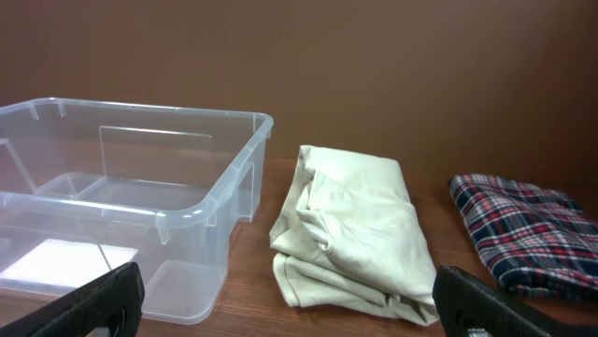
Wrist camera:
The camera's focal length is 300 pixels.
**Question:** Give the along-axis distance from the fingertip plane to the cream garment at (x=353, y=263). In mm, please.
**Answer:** Still 147 mm.

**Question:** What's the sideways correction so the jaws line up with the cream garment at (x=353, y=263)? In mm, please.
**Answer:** 52 mm right, approximately.

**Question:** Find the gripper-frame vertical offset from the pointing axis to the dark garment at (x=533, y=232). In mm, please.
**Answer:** It's 150 mm down in the gripper's frame.

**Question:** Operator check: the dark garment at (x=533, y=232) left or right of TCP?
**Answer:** The answer is right.

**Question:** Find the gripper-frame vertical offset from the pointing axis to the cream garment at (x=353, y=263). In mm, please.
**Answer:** Go 126 mm down.

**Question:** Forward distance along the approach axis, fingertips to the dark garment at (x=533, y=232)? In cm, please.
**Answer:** Looks like 23 cm.

